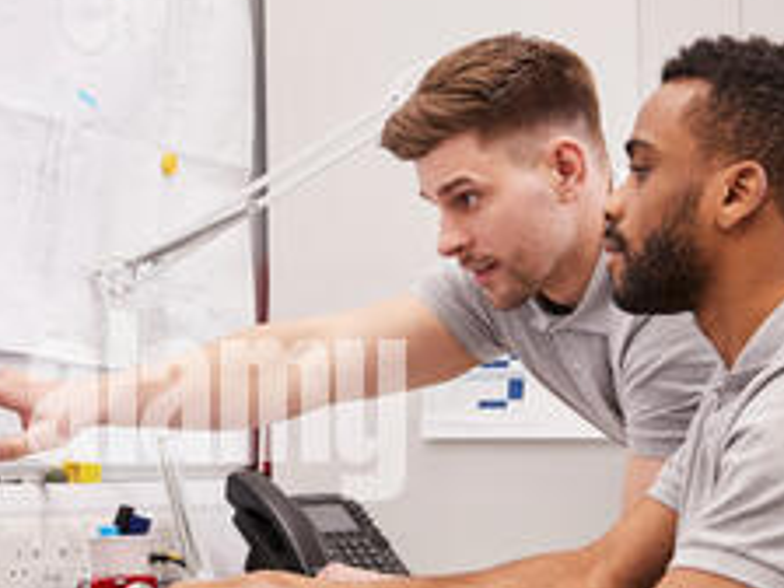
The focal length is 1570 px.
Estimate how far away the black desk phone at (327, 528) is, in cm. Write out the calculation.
Opposite edges: (227, 476), (407, 572)
Physical span across the view ≈ 24.1 cm
Span in the image = √((407 − 227)² + (572 − 476)²) = 204 px
Depth = focal length × physical span ÷ span in the image = 1570 × 24.1 ÷ 204 = 185.5 cm
